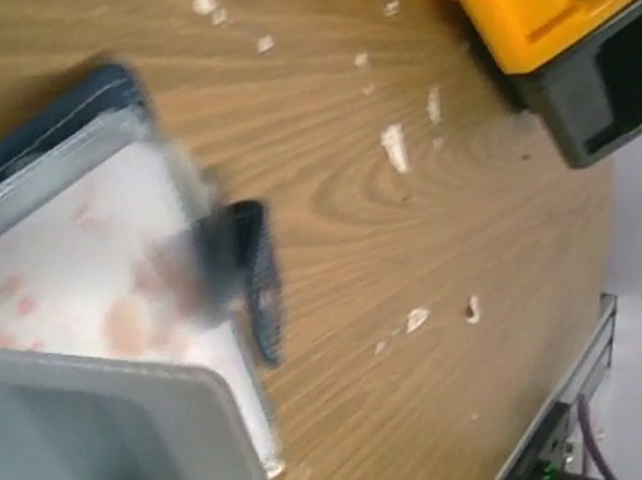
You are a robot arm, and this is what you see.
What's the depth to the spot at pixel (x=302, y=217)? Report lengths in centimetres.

About 20.3 cm.

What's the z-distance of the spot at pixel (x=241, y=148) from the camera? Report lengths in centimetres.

That's 17.6 cm.

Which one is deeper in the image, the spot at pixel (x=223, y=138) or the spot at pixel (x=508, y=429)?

The more distant is the spot at pixel (x=508, y=429).

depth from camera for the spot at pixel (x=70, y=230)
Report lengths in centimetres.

It's about 12.3 cm away.

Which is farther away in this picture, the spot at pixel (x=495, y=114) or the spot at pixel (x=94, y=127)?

The spot at pixel (x=495, y=114) is more distant.

